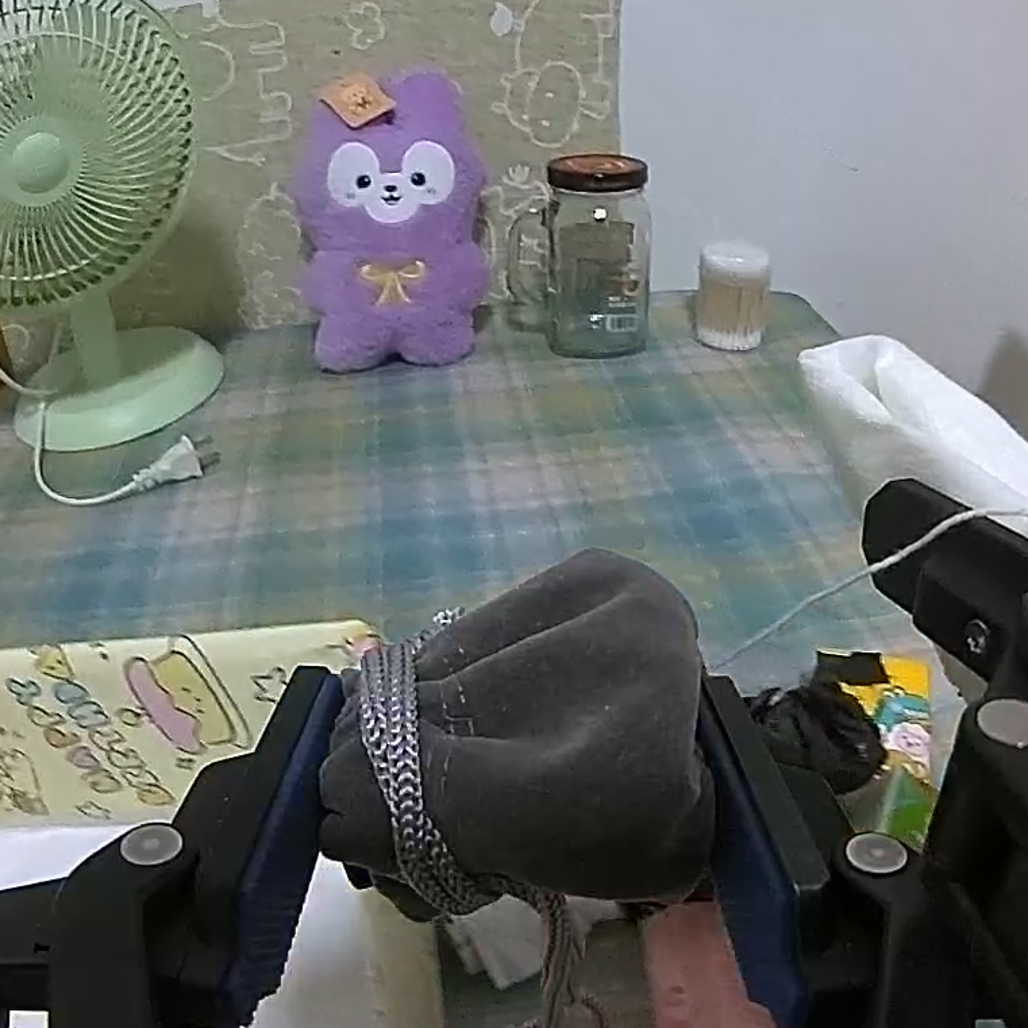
The purple plush toy seen at [388, 197] and the green desk fan seen at [27, 130]: distance in centimeters? Answer in JSON.
Answer:
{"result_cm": 25.7}
In the real world, how wide is the purple plush toy in centimeters? Answer in JSON.
Answer:
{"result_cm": 12.7}
The dark grey drawstring pouch or the purple plush toy: which one is farther away from the camera? Answer in JSON.
Answer:
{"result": "purple plush toy"}
